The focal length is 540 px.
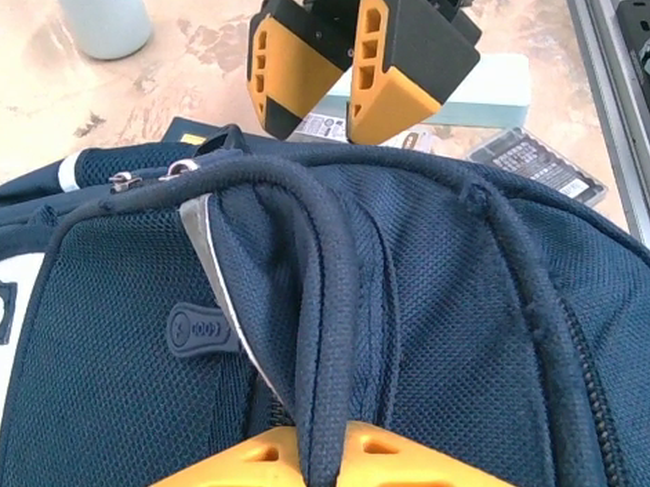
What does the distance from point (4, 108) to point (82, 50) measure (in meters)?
0.100

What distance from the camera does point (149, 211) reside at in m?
0.128

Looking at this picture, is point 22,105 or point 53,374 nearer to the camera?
point 53,374

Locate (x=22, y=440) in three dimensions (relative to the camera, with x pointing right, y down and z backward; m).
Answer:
(-0.075, 0.049, -0.131)

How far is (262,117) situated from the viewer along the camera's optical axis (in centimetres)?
29.6

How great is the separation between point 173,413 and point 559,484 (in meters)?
0.079

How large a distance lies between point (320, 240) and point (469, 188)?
0.043 metres

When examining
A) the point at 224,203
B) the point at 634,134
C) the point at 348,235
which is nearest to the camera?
the point at 348,235

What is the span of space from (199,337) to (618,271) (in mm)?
93

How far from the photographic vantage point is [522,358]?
10.0 centimetres

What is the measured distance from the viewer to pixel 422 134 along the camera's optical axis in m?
0.436

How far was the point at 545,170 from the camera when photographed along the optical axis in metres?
0.394

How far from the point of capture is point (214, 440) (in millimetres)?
113

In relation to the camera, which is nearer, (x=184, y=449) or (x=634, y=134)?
(x=184, y=449)

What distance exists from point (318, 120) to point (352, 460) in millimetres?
381

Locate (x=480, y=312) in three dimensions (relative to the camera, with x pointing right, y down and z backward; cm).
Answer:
(3.1, 1.4, -10.7)

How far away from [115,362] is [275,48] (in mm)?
206

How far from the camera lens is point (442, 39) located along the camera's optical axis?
229 mm

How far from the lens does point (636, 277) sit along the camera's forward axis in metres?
0.118

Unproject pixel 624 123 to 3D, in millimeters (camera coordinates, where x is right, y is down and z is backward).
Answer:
(238, -95, -434)

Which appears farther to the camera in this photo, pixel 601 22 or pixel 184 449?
pixel 601 22

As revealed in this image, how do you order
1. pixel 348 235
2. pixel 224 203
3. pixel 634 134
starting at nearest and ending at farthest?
pixel 348 235 → pixel 224 203 → pixel 634 134

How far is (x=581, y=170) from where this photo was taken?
393mm
